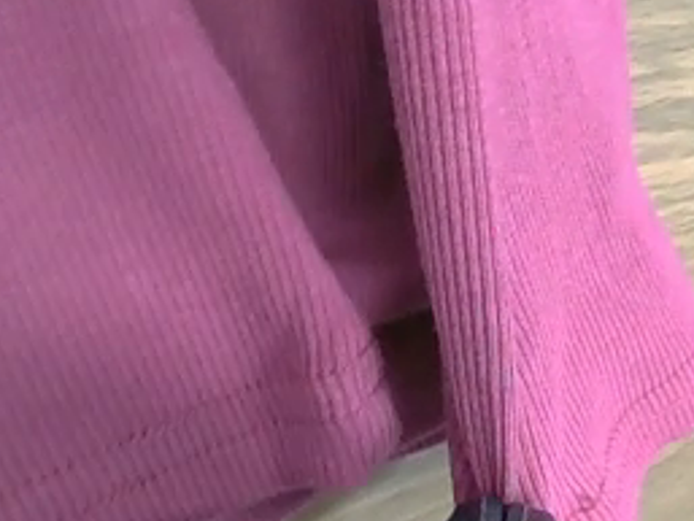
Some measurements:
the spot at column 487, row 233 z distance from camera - 6 in.
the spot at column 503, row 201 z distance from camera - 6 in.
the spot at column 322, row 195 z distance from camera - 6 in.
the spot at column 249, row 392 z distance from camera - 6 in.
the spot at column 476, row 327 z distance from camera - 6 in.
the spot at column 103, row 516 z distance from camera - 6 in.
